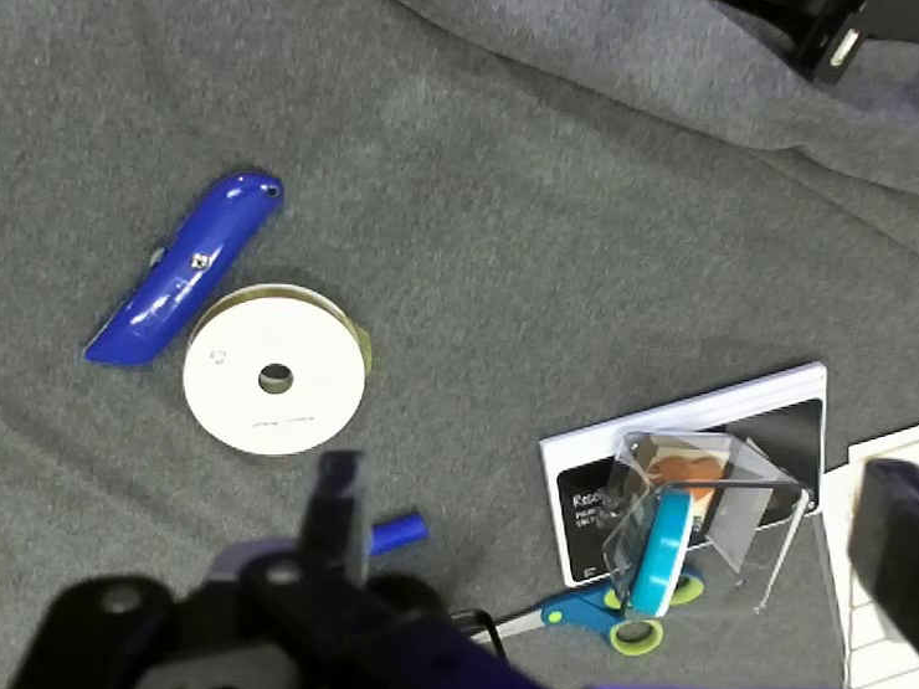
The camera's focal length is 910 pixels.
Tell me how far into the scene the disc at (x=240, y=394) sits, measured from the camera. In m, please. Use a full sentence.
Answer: The disc at (x=240, y=394) has a depth from the camera of 0.520 m.
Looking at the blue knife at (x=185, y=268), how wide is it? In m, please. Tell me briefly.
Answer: Width-wise, the blue knife at (x=185, y=268) comes in at 0.032 m.
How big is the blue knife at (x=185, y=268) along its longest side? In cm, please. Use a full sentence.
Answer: Lengthwise, the blue knife at (x=185, y=268) comes in at around 13.6 cm.
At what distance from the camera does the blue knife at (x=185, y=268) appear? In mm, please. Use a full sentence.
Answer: In camera coordinates, the blue knife at (x=185, y=268) has a depth of 485 mm.
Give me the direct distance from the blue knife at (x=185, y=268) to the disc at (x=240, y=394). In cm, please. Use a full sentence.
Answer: The real-world distance between the blue knife at (x=185, y=268) and the disc at (x=240, y=394) is approximately 7.8 cm.
